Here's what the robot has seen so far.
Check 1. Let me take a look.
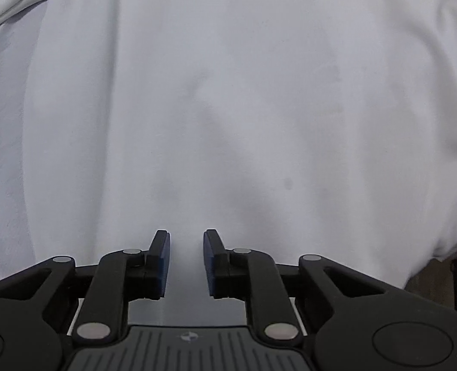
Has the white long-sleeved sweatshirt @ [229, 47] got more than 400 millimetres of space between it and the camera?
no

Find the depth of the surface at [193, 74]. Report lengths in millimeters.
It's 206 millimetres away.

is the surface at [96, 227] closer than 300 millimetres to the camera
yes

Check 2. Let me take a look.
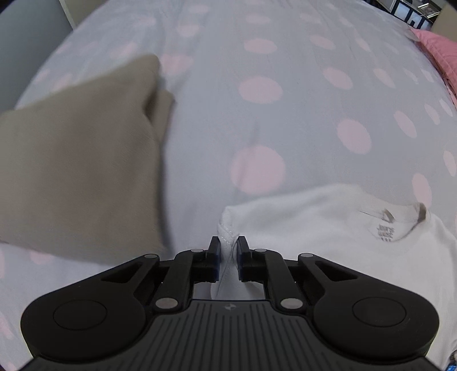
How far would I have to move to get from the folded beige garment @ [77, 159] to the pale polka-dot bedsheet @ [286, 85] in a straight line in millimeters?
Just about 328 millimetres.

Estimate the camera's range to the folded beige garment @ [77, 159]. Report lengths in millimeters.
Somewhere near 191 millimetres.

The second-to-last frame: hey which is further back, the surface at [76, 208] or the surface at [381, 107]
That's the surface at [381, 107].

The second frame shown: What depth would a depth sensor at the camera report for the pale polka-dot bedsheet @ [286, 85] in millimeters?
320 millimetres, roughly.

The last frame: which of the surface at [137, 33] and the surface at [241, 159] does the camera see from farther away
It's the surface at [137, 33].

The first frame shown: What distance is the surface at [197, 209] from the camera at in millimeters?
That's 199 millimetres.

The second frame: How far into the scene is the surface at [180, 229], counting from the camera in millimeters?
Roughly 236 millimetres.

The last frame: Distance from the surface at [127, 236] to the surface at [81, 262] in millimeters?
roughly 111 millimetres

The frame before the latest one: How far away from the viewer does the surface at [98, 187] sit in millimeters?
Approximately 186 millimetres.

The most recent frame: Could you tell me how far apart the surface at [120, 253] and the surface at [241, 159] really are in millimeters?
roughly 180 millimetres

